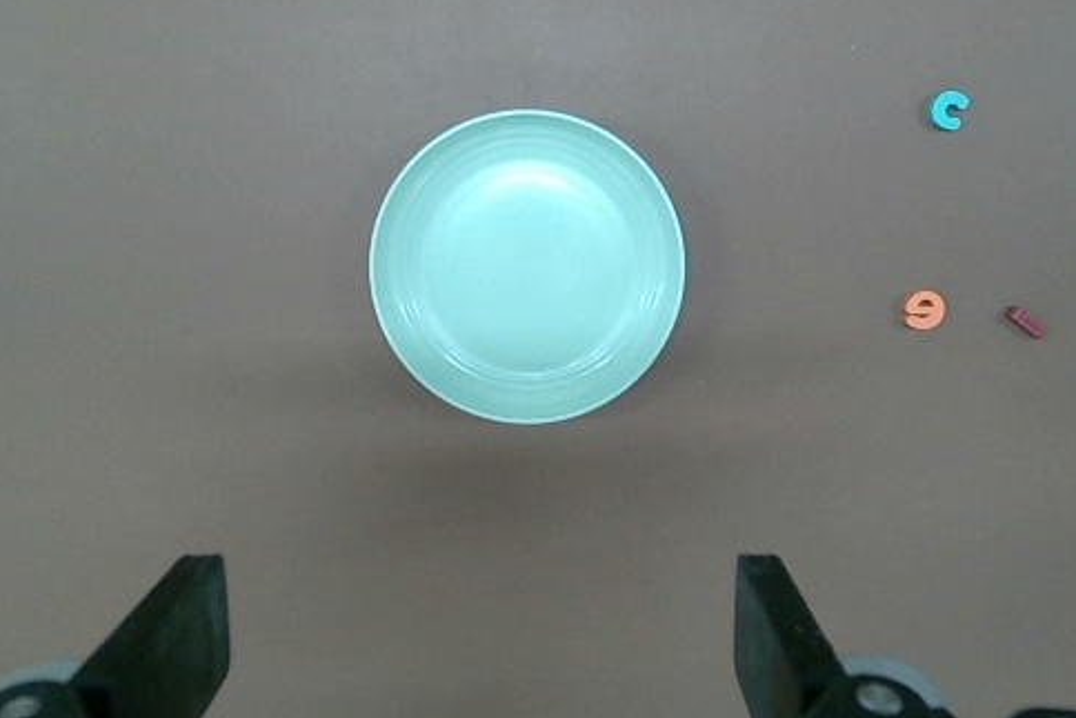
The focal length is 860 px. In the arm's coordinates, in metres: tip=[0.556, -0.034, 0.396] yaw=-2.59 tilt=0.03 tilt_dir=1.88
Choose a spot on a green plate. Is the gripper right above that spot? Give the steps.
Green plate: pixel (527, 265)
Going straight down, the gripper lands at: (527, 272)
Offset right in the image ≈ 0.000 m
Offset up in the image ≈ 0.004 m
Image right, in the arm's axes = (cos(yaw), sin(yaw)) = (cos(-2.59), sin(-2.59)) = (-0.852, -0.524)
Image up, in the arm's axes = (-sin(yaw), cos(yaw)) = (0.524, -0.852)
Move = offset right × image right + offset up × image up = 0.000 × (-0.852, -0.524) + 0.004 × (0.524, -0.852) = (0.002, -0.003) m
Goal = tip + move = (0.556, -0.034) + (0.002, -0.003) = (0.558, -0.037) m
Distance to move = √(0.002² + (-0.003)²) = 0.004 m
Lined up (within 0.02 m)? 0.004 < 0.02, so yes
